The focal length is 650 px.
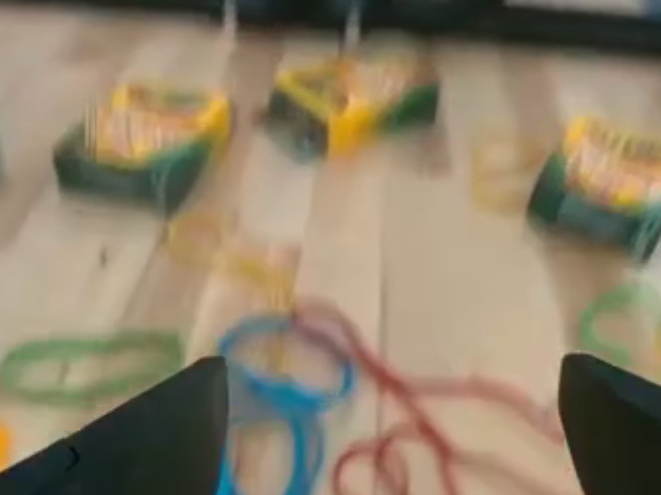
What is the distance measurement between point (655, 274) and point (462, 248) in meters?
0.108

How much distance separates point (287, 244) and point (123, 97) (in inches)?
6.14

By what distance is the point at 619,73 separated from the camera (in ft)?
1.823

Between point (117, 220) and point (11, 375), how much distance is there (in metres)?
0.113

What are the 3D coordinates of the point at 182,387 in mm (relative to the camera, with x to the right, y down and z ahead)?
(-20, 19, 90)

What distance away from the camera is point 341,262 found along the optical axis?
1.154 ft

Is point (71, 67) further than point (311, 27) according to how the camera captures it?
No

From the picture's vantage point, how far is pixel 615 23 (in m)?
0.600

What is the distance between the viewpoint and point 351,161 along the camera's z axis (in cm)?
42.8

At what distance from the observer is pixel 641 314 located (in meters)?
0.333

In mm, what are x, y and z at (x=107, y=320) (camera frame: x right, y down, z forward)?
(-106, 35, 311)

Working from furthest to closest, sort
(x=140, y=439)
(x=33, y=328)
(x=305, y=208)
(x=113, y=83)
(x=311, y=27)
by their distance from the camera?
(x=311, y=27) → (x=113, y=83) → (x=305, y=208) → (x=33, y=328) → (x=140, y=439)

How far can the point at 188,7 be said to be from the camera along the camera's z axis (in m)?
0.595

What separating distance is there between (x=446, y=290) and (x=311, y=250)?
0.250 feet

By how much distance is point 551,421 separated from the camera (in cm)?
27.9

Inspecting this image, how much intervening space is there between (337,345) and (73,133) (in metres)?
0.206

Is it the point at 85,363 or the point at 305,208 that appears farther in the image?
the point at 305,208

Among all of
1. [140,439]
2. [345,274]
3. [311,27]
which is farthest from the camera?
[311,27]

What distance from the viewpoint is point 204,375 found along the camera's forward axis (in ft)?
0.313

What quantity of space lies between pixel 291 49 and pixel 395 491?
1.326 ft

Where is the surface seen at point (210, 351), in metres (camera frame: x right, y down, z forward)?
(-0.055, 0.048, 0.300)

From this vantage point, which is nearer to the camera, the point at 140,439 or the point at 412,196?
the point at 140,439

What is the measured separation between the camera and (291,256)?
1.162 feet
